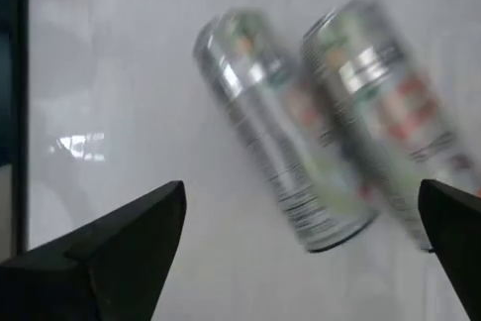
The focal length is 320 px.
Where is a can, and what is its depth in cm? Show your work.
Pixel: (250, 71)
Edge pixels: (217, 18), (351, 237)
Apparent size = √((351 − 217)² + (237 − 18)²) = 257 px
True size ≈ 15.7 cm
Distance from the camera = focal length × true size ÷ apparent size = 320 × 15.7 ÷ 257 = 19.5 cm
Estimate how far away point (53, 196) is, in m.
0.282
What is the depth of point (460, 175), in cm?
17.5
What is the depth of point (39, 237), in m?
0.284
